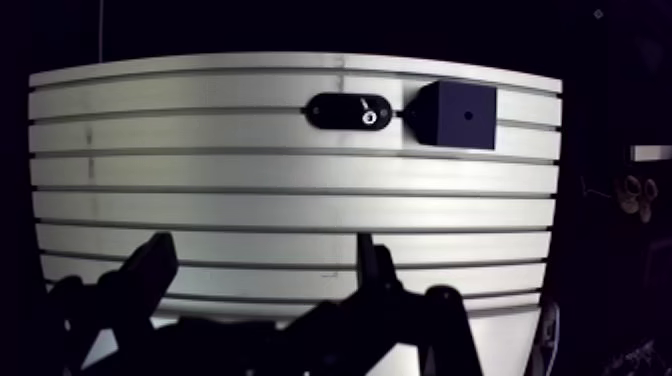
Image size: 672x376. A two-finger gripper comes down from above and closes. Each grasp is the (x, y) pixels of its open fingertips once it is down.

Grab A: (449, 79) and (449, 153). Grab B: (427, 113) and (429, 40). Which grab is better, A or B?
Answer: A

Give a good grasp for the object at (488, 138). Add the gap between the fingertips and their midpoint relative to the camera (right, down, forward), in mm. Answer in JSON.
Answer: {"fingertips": [[449, 153], [450, 79]], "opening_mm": 90, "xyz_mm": [142, -98, 437]}

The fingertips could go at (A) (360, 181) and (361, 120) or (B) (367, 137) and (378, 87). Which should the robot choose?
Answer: B

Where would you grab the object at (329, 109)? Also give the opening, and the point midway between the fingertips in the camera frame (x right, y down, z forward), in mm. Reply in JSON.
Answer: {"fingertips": [[349, 84], [349, 136]], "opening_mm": 65, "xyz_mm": [21, -108, 466]}

